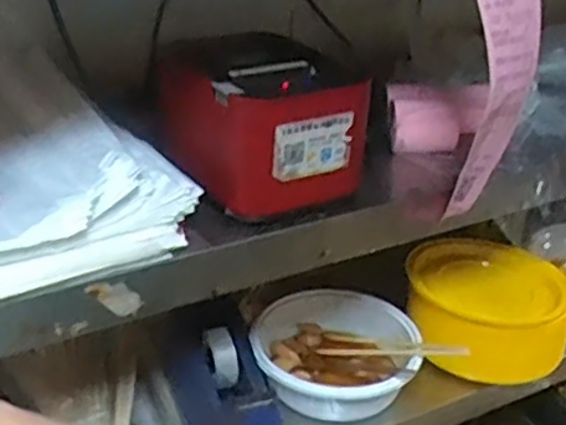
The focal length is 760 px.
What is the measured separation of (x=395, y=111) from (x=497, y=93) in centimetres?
14.7

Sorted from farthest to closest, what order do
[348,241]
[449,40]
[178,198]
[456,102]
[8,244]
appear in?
1. [449,40]
2. [456,102]
3. [348,241]
4. [178,198]
5. [8,244]

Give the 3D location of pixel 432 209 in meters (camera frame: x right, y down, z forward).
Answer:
(0.125, -0.003, 0.639)

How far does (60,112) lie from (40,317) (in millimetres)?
190

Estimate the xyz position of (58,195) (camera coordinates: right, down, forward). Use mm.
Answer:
(-150, -11, 500)

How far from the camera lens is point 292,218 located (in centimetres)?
57.3

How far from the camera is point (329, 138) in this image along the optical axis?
22.29 inches

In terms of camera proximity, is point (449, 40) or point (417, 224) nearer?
point (417, 224)

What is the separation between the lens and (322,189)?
57.8cm

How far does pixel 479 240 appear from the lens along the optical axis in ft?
2.911

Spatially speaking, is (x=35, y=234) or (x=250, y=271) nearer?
(x=35, y=234)

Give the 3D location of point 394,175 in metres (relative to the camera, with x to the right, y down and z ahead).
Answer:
(0.099, -0.033, 0.681)

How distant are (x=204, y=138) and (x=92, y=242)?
0.378 feet

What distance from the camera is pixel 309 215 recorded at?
1.908 ft

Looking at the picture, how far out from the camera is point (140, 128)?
2.406ft

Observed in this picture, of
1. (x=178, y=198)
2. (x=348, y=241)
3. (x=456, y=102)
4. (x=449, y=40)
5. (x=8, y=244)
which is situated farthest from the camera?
(x=449, y=40)

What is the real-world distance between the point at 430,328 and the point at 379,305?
0.060 meters

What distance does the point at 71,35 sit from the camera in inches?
28.05

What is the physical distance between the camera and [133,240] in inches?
20.64

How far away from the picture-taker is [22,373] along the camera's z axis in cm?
74.2

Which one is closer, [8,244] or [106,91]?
[8,244]

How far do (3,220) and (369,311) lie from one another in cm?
44.7

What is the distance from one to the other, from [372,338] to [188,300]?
0.312 meters
